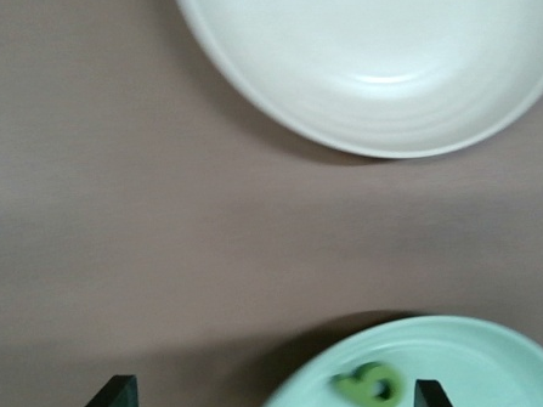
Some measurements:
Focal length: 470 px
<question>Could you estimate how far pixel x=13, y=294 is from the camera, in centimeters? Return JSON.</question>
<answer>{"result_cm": 20.7}</answer>
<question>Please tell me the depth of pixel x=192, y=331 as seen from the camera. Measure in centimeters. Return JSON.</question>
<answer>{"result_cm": 21.7}</answer>
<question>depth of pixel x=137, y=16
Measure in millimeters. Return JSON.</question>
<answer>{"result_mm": 216}</answer>
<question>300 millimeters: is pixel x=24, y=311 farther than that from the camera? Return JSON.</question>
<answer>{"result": false}</answer>
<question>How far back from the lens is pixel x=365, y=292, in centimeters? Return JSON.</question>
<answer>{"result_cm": 22.9}</answer>
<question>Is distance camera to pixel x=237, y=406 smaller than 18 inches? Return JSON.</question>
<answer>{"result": true}</answer>
